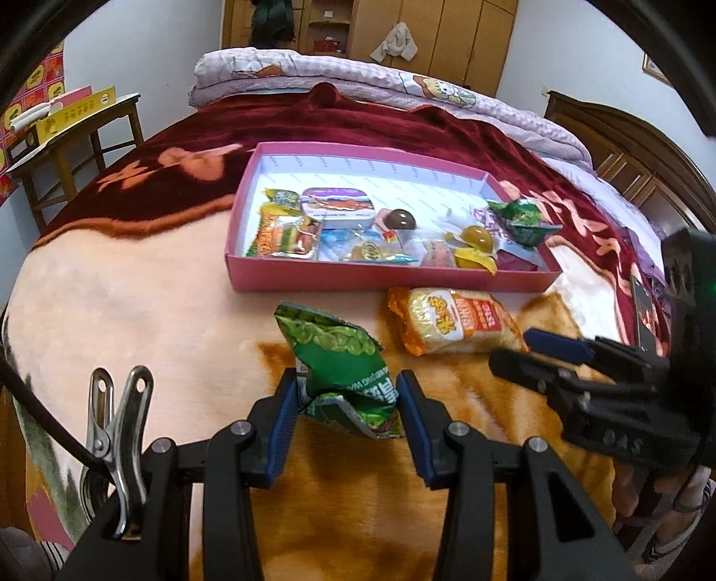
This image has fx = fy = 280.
Depth ordering question: the folded quilt near x=340, y=76 in front of the surface at x=260, y=364 relative to the camera? Return a boolean. false
Depth ordering question: the crumpled green snack bag near x=340, y=358 in front of the box near x=389, y=282 relative to the camera? Return a boolean. true
Depth ordering question: the surface at x=215, y=386 in front of the surface at x=266, y=187 relative to the camera? Return a boolean. true
Depth ordering question: the surface at x=416, y=399 in front of the surface at x=423, y=365 relative to the camera? Return a boolean. true
Depth ordering question: the surface at x=564, y=227 in front of the surface at x=285, y=399 relative to the camera? Return a boolean. false
